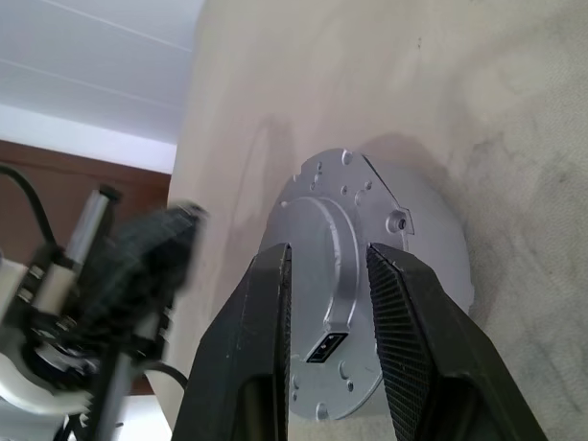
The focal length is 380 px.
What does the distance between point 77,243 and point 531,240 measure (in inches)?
6.92

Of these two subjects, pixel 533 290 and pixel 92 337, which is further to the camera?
pixel 92 337

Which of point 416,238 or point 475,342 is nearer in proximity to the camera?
point 475,342

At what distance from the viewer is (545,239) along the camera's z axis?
100 mm

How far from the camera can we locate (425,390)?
2.42 inches

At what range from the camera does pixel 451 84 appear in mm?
136

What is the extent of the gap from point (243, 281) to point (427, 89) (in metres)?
0.112

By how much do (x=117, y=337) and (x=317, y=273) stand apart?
8.2 centimetres

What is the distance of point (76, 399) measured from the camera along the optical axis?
0.505ft

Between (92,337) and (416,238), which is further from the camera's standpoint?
(92,337)

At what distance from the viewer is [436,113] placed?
141mm

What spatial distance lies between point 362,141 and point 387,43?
0.045 m

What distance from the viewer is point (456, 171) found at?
13.0cm

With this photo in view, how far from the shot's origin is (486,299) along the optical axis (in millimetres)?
112

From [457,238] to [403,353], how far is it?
0.170 feet

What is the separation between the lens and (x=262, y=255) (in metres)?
0.088

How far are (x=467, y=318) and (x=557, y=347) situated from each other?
0.146ft

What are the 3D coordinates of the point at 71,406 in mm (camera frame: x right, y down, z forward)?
(-91, 76, 154)

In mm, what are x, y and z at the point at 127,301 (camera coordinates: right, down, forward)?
(-56, 27, 126)

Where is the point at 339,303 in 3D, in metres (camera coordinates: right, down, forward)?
(0.012, 0.023, 0.105)

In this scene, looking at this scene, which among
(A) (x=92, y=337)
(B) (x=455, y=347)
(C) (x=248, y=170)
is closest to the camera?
(B) (x=455, y=347)

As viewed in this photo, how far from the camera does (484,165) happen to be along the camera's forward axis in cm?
12.0

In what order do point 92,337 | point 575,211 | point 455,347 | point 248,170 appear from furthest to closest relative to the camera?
point 248,170, point 92,337, point 575,211, point 455,347
